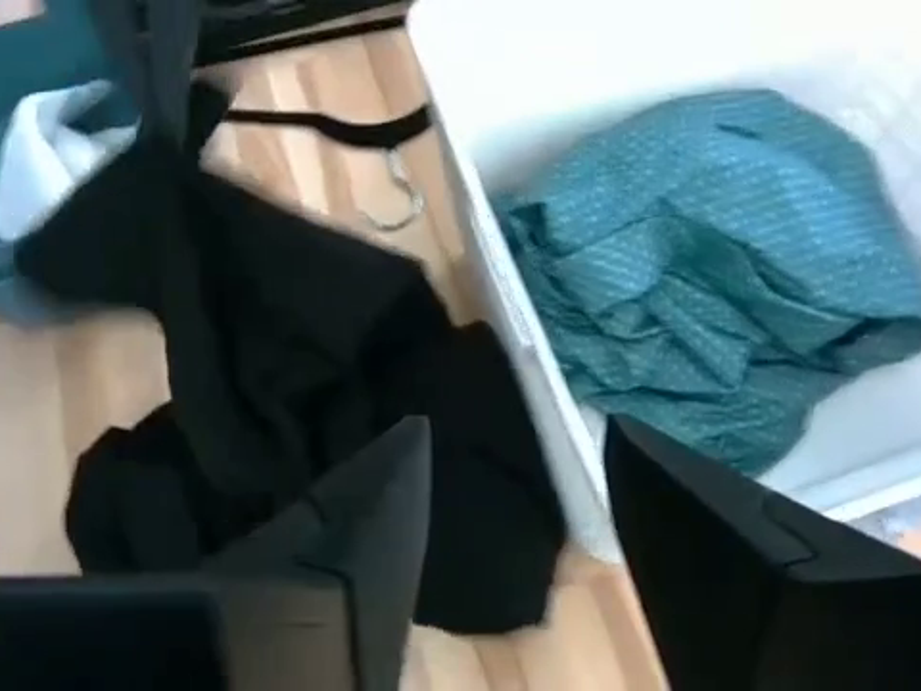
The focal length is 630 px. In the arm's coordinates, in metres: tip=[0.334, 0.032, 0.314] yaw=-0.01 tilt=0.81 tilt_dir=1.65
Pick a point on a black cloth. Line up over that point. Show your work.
Black cloth: at (261, 365)
Going straight down, the gripper lands at: (537, 581)
Gap right in the picture ~ -0.170 m
Gap up in the picture ~ 0.128 m
Picture right, in the arm's axes = (cos(yaw), sin(yaw)) = (cos(-0.01), sin(-0.01)) = (1.000, -0.010)
Picture up, in the arm's axes = (-sin(yaw), cos(yaw)) = (0.010, 1.000)
Move = gap right * picture right + gap up * picture up = -0.170 * (1.000, -0.010) + 0.128 * (0.010, 1.000) = (-0.169, 0.130) m
Target = tip + move = (0.334, 0.032) + (-0.169, 0.130) = (0.165, 0.162) m
Distance to move = sqrt((-0.169)**2 + 0.130**2) = 0.213 m
Lined up already (within 0.02 m)? 0.213 >= 0.02, so no
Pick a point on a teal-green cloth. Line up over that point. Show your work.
Teal-green cloth: at (724, 288)
Going straight down, the gripper lands at: (537, 581)
Gap right in the picture ~ 0.126 m
Gap up in the picture ~ 0.172 m
Picture right, in the arm's axes = (cos(yaw), sin(yaw)) = (cos(-0.01), sin(-0.01)) = (1.000, -0.010)
Picture up, in the arm's axes = (-sin(yaw), cos(yaw)) = (0.010, 1.000)
Move = gap right * picture right + gap up * picture up = 0.126 * (1.000, -0.010) + 0.172 * (0.010, 1.000) = (0.128, 0.171) m
Target = tip + move = (0.334, 0.032) + (0.128, 0.171) = (0.462, 0.203) m
Distance to move = sqrt(0.128**2 + 0.171**2) = 0.214 m
Lined up already (within 0.02 m)? 0.214 >= 0.02, so no
